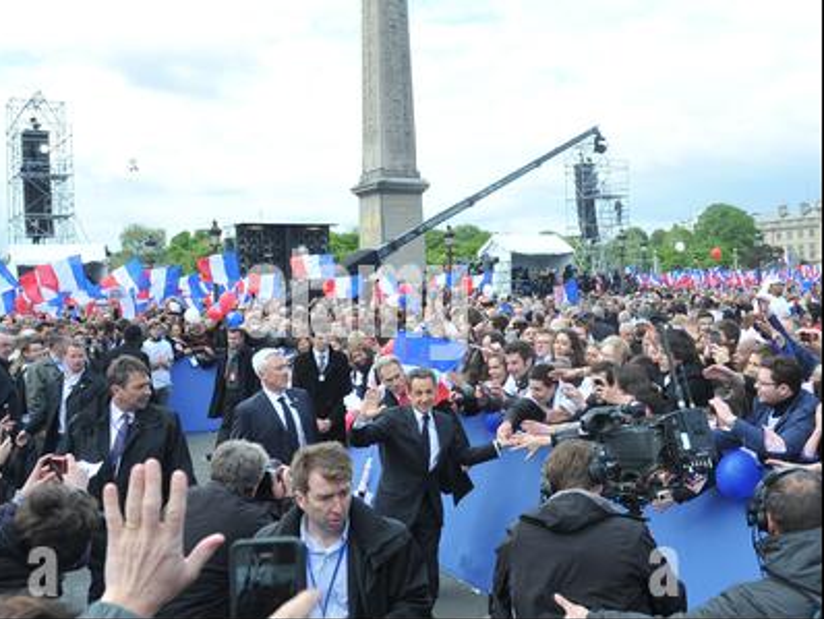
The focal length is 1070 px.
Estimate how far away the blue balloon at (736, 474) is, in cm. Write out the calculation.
Endpoints: (739, 447), (739, 500)
Physical size ~ 25.3 cm
Apparent size = 500 - 447 = 53 px
Distance = focal length * physical size / apparent size = 1070 * 25.3 / 53 = 510.8 cm
